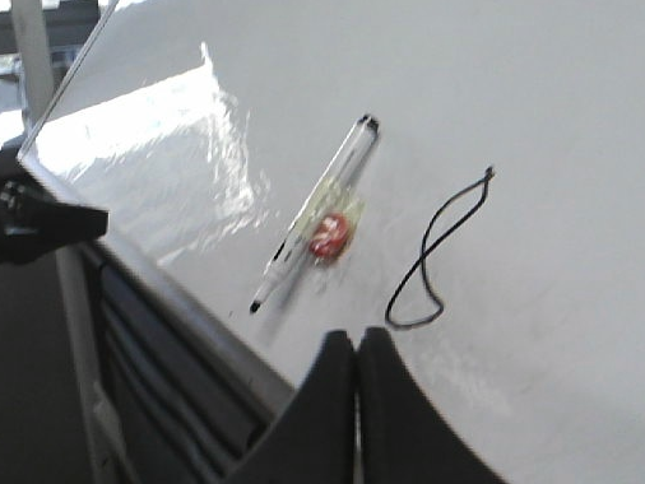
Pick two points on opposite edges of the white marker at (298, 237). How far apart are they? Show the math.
Actual span ≈ 14.6 cm
Edges: (251, 312), (374, 118)
Span in pixels = √((374 − 251)² + (312 − 118)²) = 230 px
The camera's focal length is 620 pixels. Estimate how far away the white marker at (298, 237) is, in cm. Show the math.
Distance from the camera = focal length × actual span / span in pixels = 620 × 14.6 / 230 = 39.4 cm
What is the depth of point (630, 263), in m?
0.267
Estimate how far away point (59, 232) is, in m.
0.474
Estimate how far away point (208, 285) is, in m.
0.460
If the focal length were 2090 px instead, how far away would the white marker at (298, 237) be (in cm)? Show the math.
Distance from the camera = focal length × actual span / span in pixels = 2090 × 14.6 / 230 = 132.7 cm
